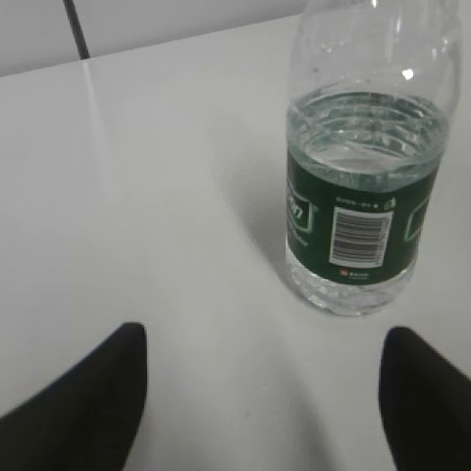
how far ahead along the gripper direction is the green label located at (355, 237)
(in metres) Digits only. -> 0.064
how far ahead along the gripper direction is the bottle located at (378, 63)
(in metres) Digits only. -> 0.327
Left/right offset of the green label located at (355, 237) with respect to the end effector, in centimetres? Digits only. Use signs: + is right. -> 3.3
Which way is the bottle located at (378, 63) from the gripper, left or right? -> right
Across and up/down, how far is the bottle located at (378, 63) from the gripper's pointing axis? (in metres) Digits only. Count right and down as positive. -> 0.096, -0.049
